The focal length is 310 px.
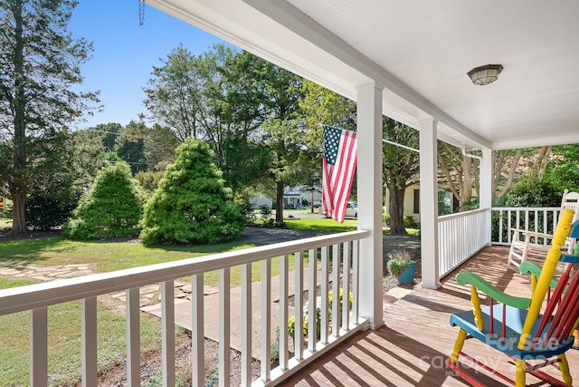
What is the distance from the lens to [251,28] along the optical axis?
67.2 inches

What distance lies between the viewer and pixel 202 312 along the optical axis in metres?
1.37

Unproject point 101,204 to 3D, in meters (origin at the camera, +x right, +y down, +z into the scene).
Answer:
(-4.11, 0.24, 6.88)

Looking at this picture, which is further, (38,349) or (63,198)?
(63,198)

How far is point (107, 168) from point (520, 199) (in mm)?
9426

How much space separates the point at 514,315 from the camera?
173 centimetres

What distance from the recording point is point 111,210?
7293 millimetres

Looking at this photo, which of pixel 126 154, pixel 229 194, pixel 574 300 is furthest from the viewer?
pixel 229 194

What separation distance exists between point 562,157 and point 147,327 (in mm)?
10935

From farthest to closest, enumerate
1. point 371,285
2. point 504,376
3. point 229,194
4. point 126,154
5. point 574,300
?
point 229,194, point 126,154, point 371,285, point 504,376, point 574,300

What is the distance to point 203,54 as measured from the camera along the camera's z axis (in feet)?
38.0

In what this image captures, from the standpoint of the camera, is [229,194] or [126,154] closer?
[126,154]

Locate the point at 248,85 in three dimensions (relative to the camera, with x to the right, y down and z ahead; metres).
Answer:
(-1.53, -4.00, 11.67)

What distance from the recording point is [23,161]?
4.97 meters

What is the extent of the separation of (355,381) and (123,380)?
82.9 inches

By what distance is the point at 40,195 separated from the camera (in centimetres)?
534

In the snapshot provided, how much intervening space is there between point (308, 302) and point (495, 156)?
1013 centimetres

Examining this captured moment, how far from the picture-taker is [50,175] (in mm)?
5266

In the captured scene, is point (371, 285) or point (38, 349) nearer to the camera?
point (38, 349)

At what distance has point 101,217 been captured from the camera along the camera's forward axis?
7.00 m

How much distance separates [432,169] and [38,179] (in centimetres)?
590

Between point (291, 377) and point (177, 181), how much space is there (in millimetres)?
7305

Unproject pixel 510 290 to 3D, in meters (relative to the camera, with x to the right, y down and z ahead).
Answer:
(2.44, 1.07, 3.47)
